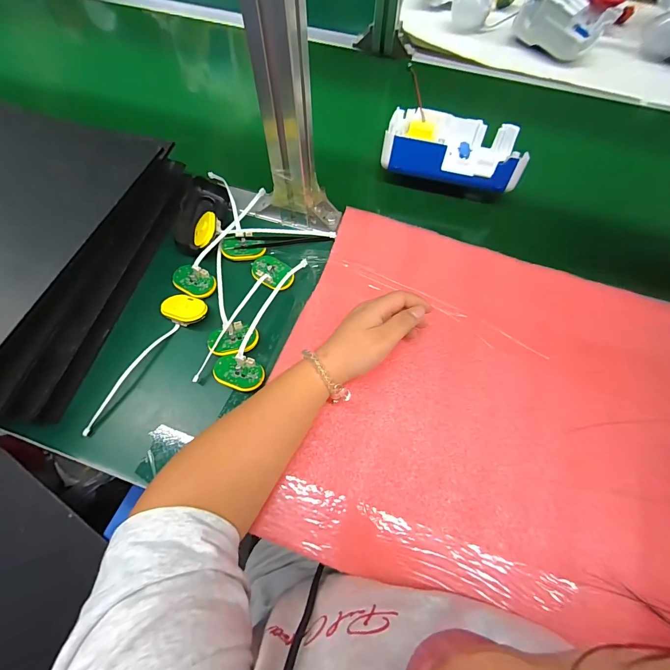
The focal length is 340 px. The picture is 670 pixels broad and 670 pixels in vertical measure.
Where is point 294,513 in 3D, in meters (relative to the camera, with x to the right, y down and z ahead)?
(-0.037, 0.164, 0.315)

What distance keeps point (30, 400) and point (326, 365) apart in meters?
0.289

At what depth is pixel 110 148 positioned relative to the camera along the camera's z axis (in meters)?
0.758

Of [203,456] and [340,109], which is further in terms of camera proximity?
[340,109]

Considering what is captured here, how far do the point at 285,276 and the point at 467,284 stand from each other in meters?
0.221

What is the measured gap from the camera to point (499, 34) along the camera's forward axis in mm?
678

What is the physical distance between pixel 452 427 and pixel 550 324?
0.169 meters

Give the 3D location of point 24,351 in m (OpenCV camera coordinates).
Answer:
(-0.288, 0.016, 0.318)

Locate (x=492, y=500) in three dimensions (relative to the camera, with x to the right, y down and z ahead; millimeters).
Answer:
(148, 154, 319)

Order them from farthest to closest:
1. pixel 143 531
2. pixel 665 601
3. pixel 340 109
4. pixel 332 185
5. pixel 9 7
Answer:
pixel 9 7, pixel 332 185, pixel 340 109, pixel 665 601, pixel 143 531

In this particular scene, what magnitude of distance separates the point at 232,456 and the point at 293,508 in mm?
82

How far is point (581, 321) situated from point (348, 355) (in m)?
0.280

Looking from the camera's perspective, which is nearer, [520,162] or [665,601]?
[665,601]

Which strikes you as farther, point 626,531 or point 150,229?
point 150,229

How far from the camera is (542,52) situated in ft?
2.156

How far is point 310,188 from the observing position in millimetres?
420

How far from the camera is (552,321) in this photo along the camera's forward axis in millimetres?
389

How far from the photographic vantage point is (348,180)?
876 millimetres

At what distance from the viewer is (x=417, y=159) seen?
453mm

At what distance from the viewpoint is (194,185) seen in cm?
46.4

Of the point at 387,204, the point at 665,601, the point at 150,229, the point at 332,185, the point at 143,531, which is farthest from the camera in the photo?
the point at 332,185

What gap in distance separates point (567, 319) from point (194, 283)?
437 millimetres

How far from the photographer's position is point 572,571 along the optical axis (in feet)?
0.969
